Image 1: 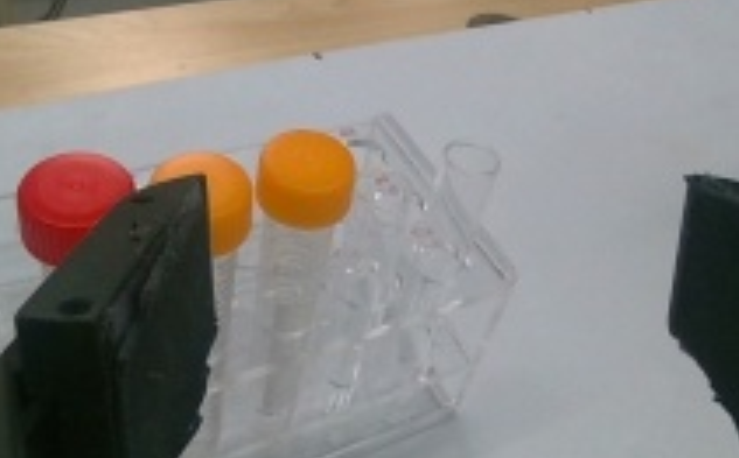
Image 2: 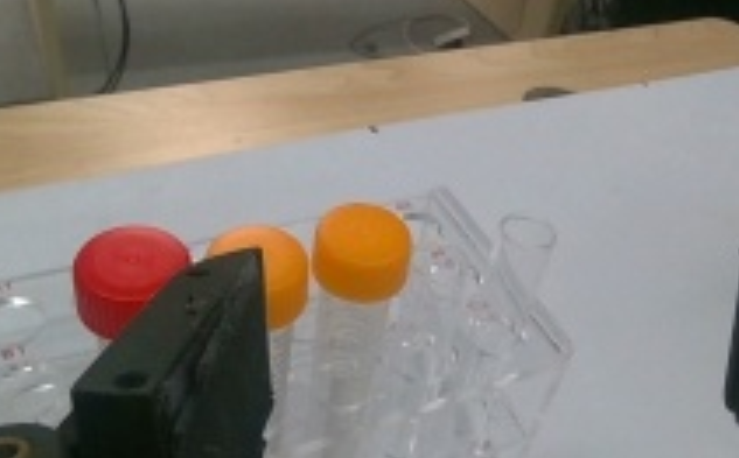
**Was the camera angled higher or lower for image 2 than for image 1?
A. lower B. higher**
B

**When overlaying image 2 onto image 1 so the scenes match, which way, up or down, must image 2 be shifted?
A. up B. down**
A

